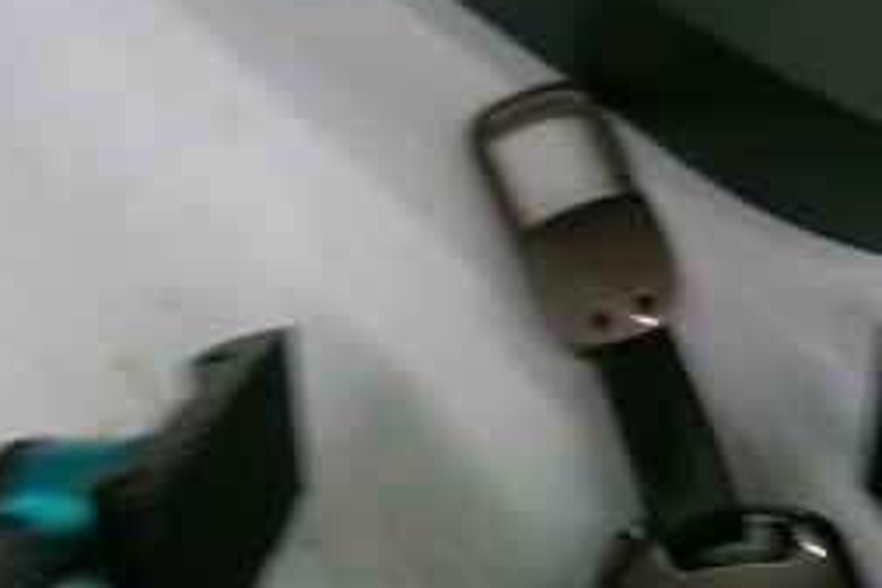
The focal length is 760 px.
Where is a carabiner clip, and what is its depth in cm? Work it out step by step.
Position in the image: (593, 250)
Edges: (518, 243), (636, 189)
Size in the image = √((636 - 518)² + (243 - 189)²) = 130 px
Real size ≈ 1.8 cm
Depth = focal length × real size / size in the image = 760 × 1.8 / 130 = 10.5 cm
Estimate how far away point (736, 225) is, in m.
0.114
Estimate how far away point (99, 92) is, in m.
0.124
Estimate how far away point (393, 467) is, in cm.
10.8
